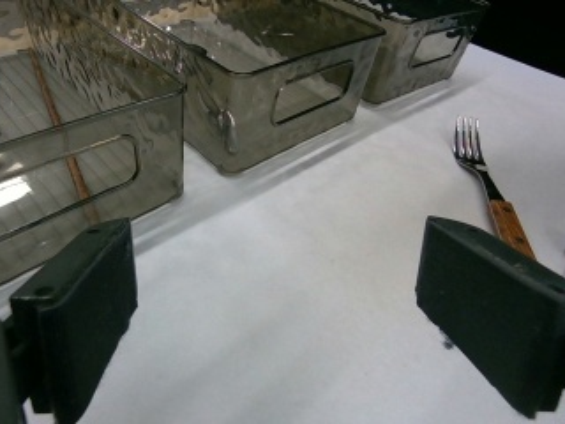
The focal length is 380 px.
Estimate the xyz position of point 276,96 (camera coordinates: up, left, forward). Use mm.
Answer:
(74, 5, 246)

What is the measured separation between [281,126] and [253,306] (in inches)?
5.19

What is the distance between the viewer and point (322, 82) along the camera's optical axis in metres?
0.367

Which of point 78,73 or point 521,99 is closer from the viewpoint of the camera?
point 78,73

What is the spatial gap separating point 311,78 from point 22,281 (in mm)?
296

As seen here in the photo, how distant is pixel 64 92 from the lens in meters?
0.302

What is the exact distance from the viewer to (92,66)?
26.4 cm

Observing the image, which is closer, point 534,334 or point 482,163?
point 534,334

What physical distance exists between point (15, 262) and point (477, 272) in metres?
0.196

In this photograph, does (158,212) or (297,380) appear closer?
(297,380)

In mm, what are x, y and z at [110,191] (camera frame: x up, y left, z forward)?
(11, 92, 196)

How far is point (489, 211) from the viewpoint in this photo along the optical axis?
0.914ft

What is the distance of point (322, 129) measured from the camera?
0.318m

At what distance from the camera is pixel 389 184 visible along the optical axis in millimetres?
291

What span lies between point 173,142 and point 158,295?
84mm

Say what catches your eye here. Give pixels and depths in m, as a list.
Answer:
- fork [482,177]: 0.309 m

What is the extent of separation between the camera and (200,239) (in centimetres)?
22.4

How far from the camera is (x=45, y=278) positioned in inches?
2.56
